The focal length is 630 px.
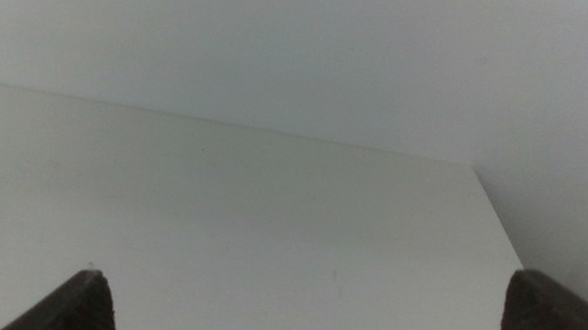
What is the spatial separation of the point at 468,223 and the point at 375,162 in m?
0.115

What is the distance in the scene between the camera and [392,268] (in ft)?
1.564

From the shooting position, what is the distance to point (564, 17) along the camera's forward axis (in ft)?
1.957

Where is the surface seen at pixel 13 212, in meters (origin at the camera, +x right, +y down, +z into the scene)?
(-0.197, 0.033, 0.442)

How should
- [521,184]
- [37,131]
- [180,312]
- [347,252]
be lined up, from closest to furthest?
[180,312] → [347,252] → [37,131] → [521,184]

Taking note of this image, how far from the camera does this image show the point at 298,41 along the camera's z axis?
2.018ft

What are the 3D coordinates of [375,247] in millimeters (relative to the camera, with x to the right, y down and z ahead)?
(63, 64, 496)

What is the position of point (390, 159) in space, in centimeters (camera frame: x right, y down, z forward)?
(9.9, -0.6, 65.0)

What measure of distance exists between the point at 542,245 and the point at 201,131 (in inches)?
15.61

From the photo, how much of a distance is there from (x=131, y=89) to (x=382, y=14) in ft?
0.862

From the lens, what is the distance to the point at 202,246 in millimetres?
451

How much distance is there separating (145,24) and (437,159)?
0.328 m

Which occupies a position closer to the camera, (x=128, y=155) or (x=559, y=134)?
(x=128, y=155)

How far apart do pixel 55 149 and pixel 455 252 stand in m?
0.341

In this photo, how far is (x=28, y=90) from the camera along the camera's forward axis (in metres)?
0.624

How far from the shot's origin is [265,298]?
16.35 inches

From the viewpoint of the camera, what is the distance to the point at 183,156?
1.856 feet

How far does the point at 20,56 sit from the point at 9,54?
0.011 meters

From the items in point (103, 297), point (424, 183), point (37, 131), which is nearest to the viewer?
point (103, 297)

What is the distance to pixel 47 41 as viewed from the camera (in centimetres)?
62.5

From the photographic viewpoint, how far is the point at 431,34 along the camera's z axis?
1.993 ft

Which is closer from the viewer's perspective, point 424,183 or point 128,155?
point 128,155

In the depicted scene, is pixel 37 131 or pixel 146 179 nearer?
pixel 146 179
